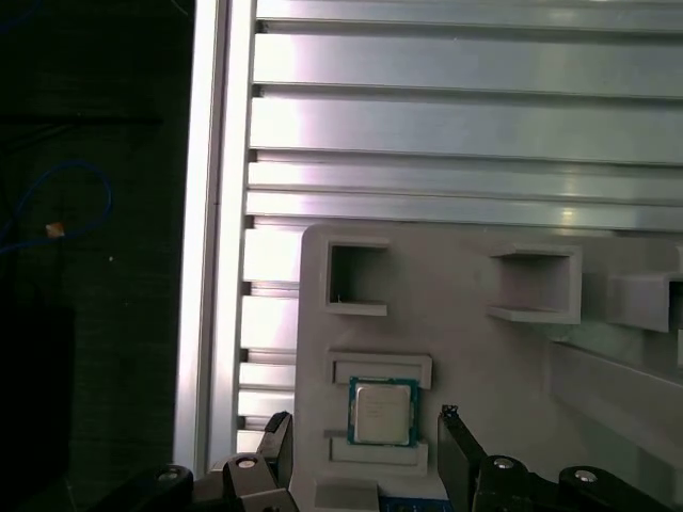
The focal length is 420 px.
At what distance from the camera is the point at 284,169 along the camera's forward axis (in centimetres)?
25.5

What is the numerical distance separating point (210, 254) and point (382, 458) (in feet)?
0.508

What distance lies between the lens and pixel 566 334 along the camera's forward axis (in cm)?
24.1

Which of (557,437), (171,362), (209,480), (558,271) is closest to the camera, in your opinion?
(209,480)

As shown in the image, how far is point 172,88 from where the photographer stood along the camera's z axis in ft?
3.766

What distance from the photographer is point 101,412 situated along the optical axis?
1116 millimetres

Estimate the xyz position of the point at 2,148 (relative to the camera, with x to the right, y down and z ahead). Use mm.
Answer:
(-919, -304, 1131)

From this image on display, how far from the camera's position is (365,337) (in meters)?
0.244

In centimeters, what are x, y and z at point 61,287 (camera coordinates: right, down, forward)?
(-76.1, 7.2, 113.4)

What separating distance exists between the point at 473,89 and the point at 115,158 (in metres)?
1.152

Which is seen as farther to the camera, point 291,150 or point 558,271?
point 291,150

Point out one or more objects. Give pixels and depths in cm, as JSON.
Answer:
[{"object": "slatted aluminium worktop", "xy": [427, 117], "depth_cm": 25.3}, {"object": "cpu", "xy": [383, 411], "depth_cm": 22.8}, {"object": "grey holder block", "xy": [480, 353], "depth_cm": 24.2}]

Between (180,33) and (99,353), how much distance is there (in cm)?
89.9

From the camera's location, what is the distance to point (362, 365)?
0.770 ft

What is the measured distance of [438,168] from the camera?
0.830 feet

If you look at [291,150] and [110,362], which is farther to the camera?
[110,362]

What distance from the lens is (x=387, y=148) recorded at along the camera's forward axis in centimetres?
25.4

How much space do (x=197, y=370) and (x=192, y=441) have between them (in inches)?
1.67
